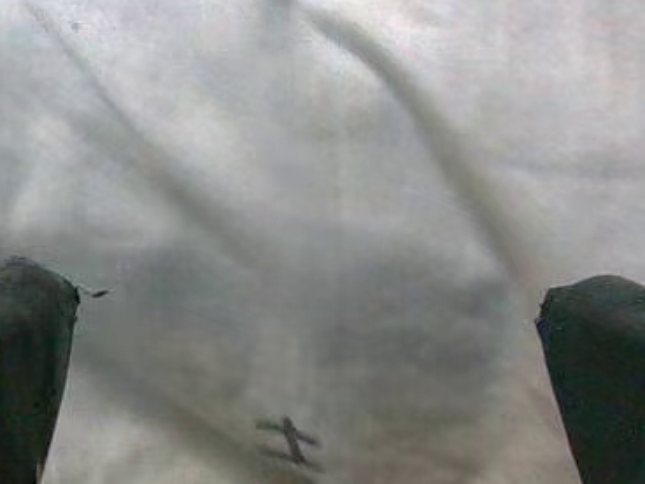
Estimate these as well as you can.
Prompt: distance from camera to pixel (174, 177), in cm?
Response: 14.3

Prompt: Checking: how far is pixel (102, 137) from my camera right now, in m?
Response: 0.143

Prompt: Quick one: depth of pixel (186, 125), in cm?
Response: 14.0

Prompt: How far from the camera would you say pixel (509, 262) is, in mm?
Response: 139

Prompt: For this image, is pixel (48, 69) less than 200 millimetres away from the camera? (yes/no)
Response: Yes

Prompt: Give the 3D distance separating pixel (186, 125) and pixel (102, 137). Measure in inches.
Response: 0.7

